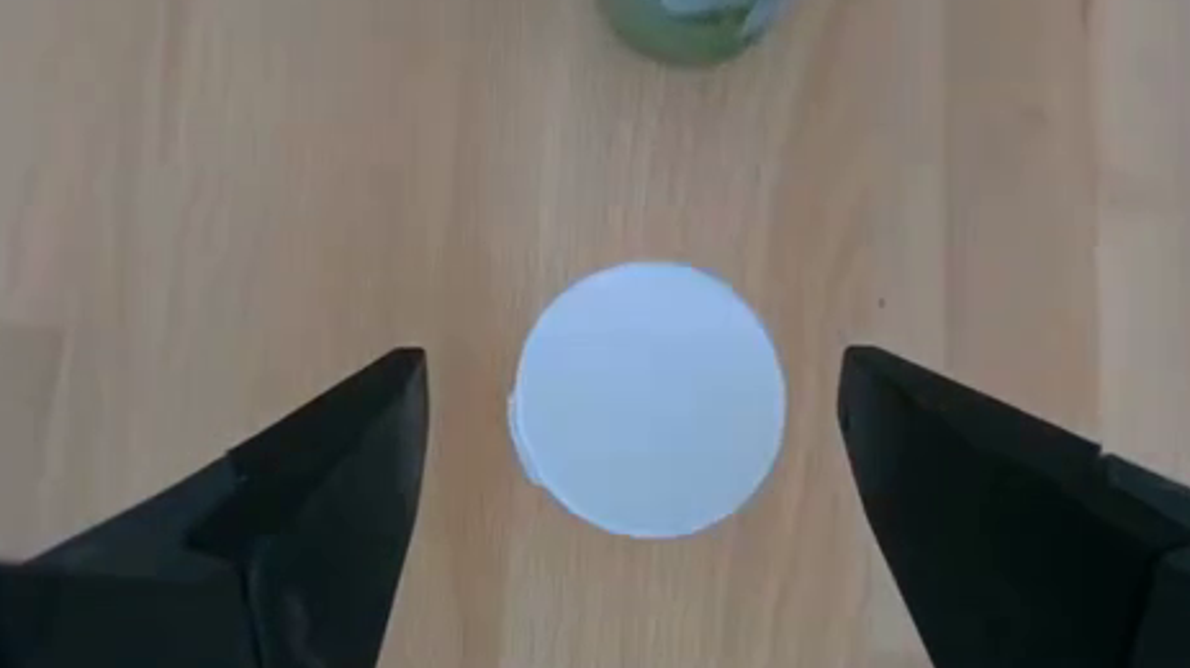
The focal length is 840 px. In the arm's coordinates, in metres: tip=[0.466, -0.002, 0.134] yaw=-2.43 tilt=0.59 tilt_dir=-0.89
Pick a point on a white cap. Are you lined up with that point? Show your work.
White cap: pixel (651, 381)
Spot straight below the gripper: (628, 409)
Offset right in the picture ≈ 0.004 m
Offset up in the picture ≈ 0.005 m
Picture right, in the arm's axes = (cos(yaw), sin(yaw)) = (cos(-2.43), sin(-2.43)) = (-0.757, -0.653)
Picture up, in the arm's axes = (-sin(yaw), cos(yaw)) = (0.653, -0.757)
Move = offset right × picture right + offset up × picture up = 0.004 × (-0.757, -0.653) + 0.005 × (0.653, -0.757) = (0.000, -0.006) m
New position = tip + move = (0.466, -0.002) + (0.000, -0.006) = (0.466, -0.008) m
Distance to move = √(0.000² + (-0.006)²) = 0.006 m
Lined up (within 0.02 m)? 0.006 < 0.02, so yes
